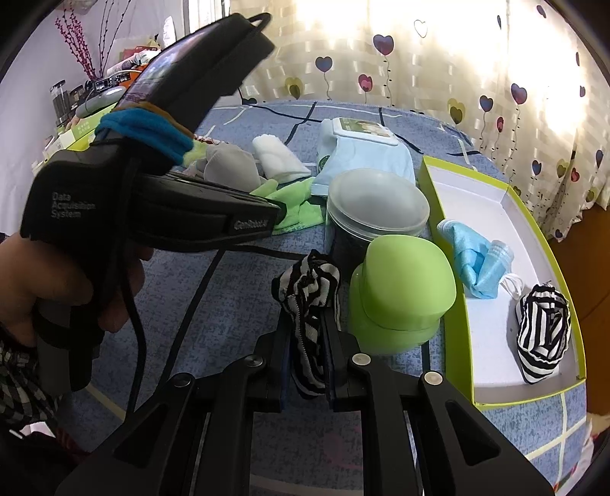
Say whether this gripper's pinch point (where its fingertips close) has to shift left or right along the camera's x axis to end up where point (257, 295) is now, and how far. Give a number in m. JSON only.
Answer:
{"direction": "left", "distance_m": 0.033}

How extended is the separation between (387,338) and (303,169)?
0.208 m

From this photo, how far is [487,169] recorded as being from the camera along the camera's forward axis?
31.2 cm

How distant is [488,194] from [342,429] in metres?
0.338

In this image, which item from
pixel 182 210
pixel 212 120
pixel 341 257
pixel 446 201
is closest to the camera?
pixel 182 210

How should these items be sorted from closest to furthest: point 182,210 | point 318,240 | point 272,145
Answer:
point 182,210 < point 318,240 < point 272,145

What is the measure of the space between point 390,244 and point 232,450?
0.355ft

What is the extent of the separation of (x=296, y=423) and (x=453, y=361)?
0.330 feet

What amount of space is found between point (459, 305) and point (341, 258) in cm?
8.8

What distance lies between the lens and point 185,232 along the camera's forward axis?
2.67 inches

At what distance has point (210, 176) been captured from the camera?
19.9 centimetres

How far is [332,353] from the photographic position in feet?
0.265

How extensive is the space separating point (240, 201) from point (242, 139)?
326mm

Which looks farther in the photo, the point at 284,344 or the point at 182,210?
the point at 284,344

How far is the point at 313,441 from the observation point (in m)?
0.098

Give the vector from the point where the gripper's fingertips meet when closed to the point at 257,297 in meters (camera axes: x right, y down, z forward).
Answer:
(-0.033, -0.008, 0.030)

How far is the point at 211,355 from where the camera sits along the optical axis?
13.0 centimetres

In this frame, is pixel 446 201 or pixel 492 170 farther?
pixel 492 170

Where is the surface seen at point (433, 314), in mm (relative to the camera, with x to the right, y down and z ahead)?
(56, 25, 88)

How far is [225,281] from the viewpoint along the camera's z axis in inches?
6.63

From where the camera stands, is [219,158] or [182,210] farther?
[219,158]

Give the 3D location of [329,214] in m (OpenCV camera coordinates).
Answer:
(0.017, -0.027, 0.149)

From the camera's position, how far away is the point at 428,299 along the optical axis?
9.2 cm

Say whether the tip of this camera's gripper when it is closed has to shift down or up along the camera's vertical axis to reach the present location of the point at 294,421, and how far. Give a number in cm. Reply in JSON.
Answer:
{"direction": "down", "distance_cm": 5.4}

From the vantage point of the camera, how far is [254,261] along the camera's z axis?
0.180m

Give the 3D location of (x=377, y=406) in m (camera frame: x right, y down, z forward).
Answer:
(0.021, 0.043, 0.055)

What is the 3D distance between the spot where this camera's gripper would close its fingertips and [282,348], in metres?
0.044
